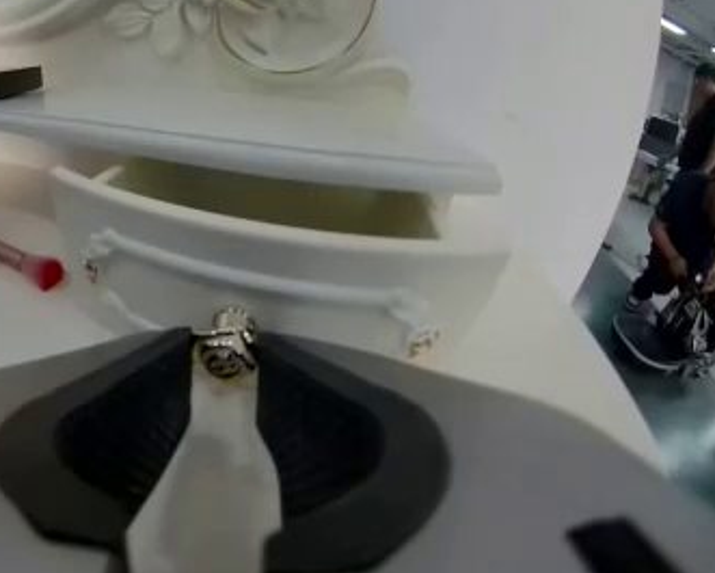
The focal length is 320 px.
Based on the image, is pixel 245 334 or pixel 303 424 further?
pixel 245 334

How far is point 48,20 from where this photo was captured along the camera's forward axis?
121 millimetres

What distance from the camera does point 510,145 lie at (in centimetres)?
26.7

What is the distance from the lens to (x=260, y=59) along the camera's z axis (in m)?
0.18

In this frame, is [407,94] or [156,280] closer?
[156,280]

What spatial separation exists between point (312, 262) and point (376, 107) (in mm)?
167

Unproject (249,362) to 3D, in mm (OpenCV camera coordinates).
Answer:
(-35, 27, 111)

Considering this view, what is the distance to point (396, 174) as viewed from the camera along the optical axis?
0.12m

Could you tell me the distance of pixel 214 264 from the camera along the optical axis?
0.11 m

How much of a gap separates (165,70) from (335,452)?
0.853 feet

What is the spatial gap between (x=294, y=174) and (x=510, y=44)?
23.0 centimetres

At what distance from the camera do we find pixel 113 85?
17.7 centimetres

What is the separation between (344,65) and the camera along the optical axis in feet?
0.64

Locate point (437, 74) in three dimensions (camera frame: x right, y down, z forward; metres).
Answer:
(0.070, -0.149, 0.219)

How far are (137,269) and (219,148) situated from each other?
5.7 cm

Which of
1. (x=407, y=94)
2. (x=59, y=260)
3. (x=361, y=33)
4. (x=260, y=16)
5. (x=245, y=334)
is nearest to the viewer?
(x=245, y=334)

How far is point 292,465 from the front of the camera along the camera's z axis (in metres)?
0.10

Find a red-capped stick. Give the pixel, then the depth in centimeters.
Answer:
(14,260), 12.0 centimeters
